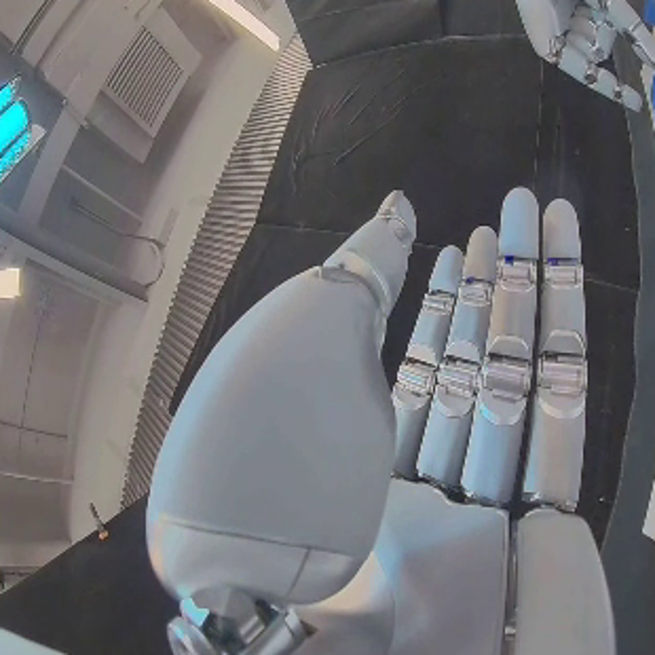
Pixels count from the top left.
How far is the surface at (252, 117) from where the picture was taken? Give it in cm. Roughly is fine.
149 centimetres
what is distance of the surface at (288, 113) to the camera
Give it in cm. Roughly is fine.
130 centimetres
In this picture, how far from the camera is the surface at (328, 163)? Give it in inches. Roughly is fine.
39 inches
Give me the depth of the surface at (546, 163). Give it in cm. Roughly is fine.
58 centimetres
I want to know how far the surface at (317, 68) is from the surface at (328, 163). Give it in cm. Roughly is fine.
60 centimetres
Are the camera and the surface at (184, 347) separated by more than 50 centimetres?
Yes
